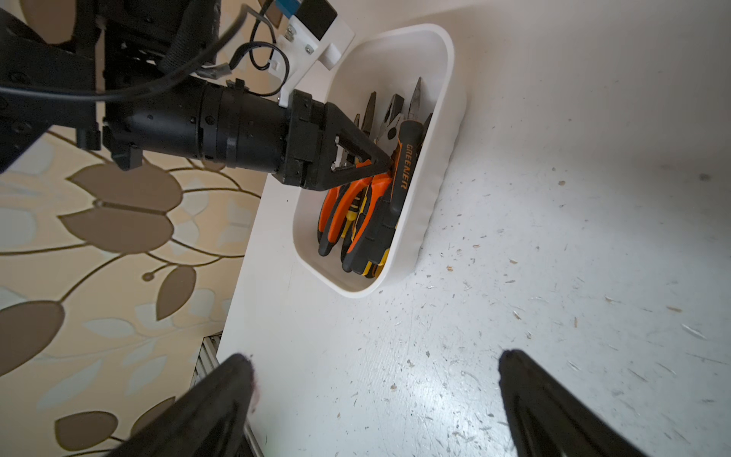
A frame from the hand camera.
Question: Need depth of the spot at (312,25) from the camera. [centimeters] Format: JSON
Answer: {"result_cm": 23.1}

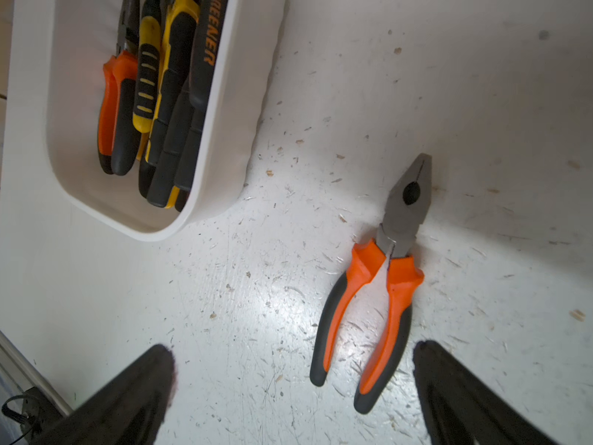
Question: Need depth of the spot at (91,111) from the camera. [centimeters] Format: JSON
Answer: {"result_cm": 21.3}

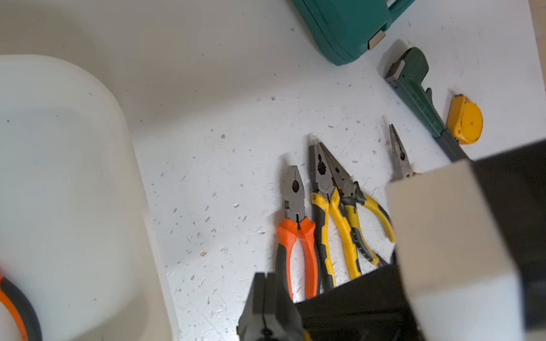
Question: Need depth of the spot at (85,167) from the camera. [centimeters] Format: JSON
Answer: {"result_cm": 28.5}

